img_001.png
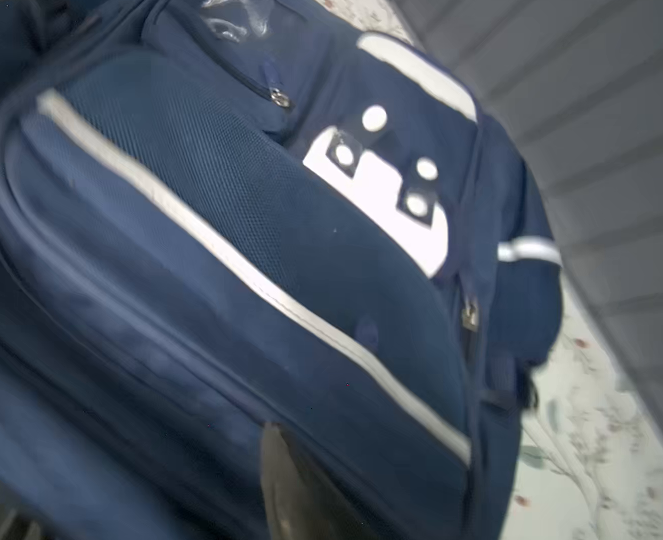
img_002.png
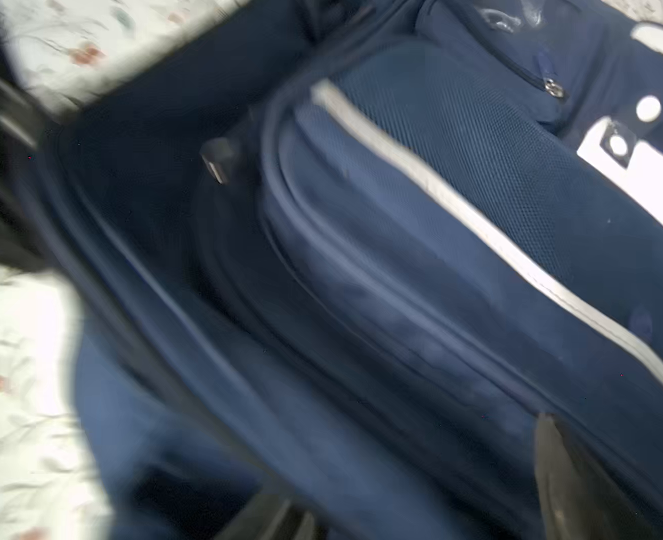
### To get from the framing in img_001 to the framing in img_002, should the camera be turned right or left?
Left

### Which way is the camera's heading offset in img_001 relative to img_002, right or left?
Right

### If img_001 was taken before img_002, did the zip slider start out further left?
Yes

